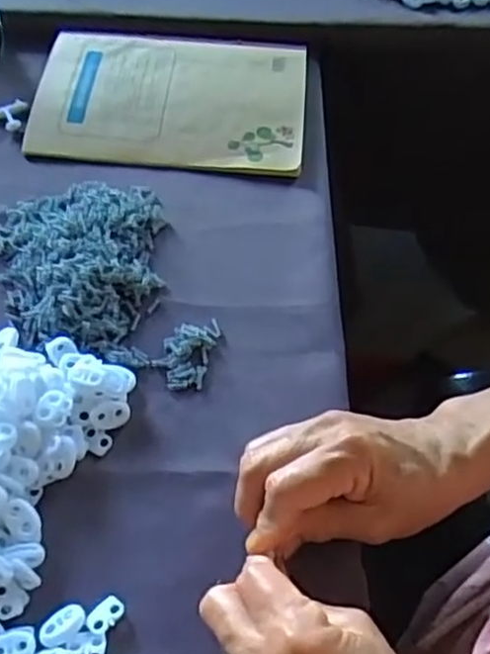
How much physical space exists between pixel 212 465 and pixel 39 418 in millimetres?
98

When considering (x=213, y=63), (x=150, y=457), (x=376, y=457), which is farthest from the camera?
(x=213, y=63)

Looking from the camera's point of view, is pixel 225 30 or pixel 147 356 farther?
pixel 225 30

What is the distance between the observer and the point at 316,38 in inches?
23.79

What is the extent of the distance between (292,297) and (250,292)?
1.11 inches

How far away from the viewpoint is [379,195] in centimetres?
77.9

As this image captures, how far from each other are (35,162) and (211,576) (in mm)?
326

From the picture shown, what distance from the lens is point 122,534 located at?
374mm

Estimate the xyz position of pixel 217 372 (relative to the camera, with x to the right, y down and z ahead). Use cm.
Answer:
(-1.6, 2.7, 43.2)

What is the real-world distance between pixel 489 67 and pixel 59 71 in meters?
0.383

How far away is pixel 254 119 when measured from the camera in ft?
1.767

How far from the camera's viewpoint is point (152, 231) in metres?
0.489

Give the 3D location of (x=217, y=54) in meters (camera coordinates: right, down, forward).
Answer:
(-0.023, -0.230, 0.591)

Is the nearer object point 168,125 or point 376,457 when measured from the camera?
point 376,457

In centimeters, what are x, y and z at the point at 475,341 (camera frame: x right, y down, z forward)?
(34.8, 2.2, 107.2)

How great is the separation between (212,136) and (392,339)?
0.642 m

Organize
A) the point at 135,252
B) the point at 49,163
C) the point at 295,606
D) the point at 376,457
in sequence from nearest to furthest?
the point at 295,606 → the point at 376,457 → the point at 135,252 → the point at 49,163

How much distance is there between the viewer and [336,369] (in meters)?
0.432

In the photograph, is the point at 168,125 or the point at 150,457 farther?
the point at 168,125

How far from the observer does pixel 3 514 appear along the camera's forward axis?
363 millimetres

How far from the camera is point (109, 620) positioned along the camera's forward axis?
349mm

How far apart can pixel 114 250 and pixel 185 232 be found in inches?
2.23

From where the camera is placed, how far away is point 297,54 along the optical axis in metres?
0.580
